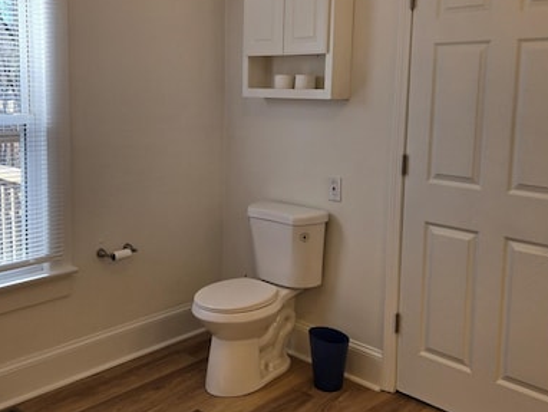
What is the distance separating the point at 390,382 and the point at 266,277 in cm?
77

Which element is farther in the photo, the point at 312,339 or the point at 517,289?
the point at 312,339

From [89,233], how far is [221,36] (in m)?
1.34

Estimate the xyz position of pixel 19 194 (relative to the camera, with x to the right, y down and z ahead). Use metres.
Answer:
(-1.13, -0.05, 2.57)

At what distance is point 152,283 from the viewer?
10.5 feet

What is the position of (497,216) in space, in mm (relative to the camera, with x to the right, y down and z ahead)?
(895, 36, 2460)

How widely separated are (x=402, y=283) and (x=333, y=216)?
47 centimetres

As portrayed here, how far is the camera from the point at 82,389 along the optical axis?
2.81m

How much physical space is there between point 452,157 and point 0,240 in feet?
6.47

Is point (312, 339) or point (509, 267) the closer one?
point (509, 267)

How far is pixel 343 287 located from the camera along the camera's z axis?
119 inches

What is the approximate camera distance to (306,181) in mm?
3102

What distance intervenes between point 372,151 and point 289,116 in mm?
538

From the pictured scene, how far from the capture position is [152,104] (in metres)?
3.04

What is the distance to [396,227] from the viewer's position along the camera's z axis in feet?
9.06

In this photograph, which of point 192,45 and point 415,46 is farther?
point 192,45

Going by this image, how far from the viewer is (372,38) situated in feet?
8.92

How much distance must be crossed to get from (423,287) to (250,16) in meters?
1.57

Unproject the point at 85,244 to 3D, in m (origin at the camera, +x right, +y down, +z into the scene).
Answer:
(-0.92, 0.19, 2.85)

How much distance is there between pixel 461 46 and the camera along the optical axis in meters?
2.45

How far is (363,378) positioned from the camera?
2984 mm
